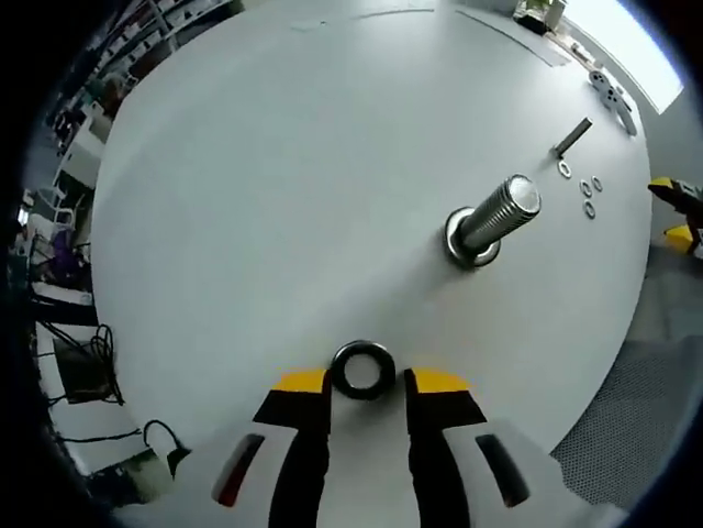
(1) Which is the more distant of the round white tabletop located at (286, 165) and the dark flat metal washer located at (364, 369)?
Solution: the round white tabletop
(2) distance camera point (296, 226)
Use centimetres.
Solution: about 14 centimetres
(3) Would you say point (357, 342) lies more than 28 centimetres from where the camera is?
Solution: no
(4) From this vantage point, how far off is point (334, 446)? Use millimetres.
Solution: about 116 millimetres
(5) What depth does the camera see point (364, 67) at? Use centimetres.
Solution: about 17 centimetres
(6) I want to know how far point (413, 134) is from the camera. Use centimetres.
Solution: about 15 centimetres
